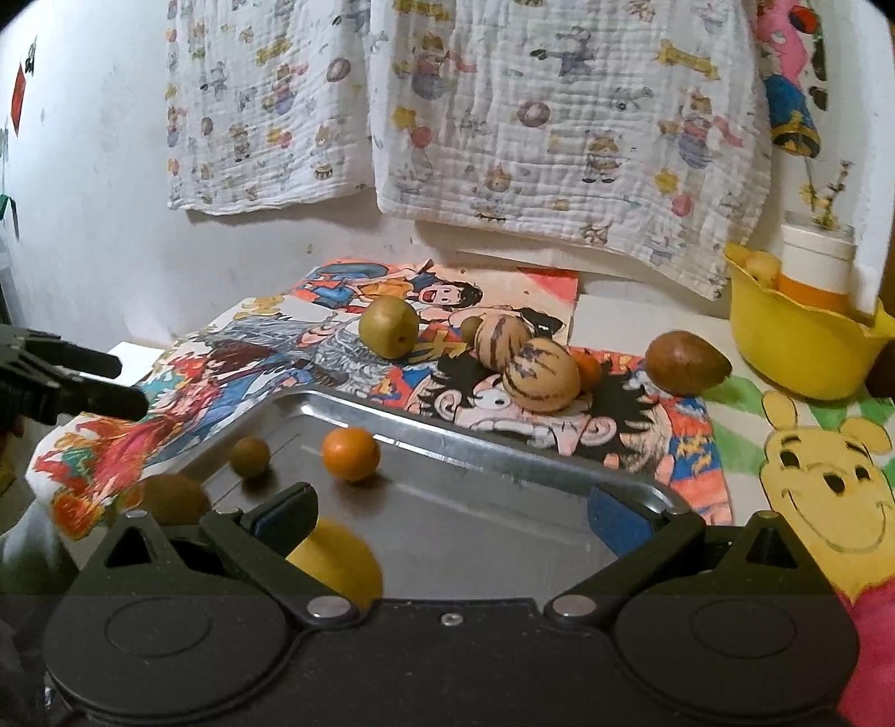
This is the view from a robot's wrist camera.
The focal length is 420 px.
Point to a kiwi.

(167,497)

